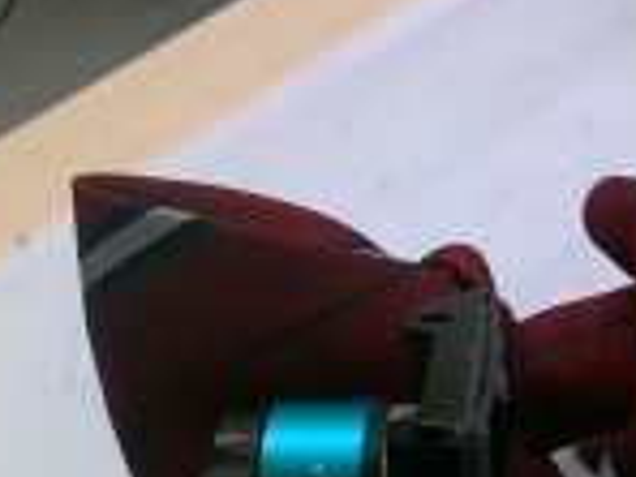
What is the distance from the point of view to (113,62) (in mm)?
1376

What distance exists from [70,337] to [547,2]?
20.2 cm

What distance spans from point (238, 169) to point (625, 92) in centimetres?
13.3

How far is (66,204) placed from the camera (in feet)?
1.156

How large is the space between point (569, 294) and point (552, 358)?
0.166 meters

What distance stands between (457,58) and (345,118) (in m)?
0.046

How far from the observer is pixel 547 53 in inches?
12.93

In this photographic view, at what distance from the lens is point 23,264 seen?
0.319 m

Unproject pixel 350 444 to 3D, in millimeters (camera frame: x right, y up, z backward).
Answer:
(3, -18, -83)

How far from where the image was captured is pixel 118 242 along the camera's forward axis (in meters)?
0.104

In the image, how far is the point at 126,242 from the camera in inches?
4.08

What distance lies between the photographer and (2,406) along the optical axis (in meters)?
0.289

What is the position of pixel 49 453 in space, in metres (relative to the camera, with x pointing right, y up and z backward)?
(-0.074, -0.061, -0.276)

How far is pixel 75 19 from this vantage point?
56.82 inches

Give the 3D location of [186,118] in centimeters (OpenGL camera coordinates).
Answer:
(-4.6, 4.3, -36.5)

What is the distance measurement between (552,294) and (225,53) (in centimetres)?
17.7

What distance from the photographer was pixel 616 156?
295 mm
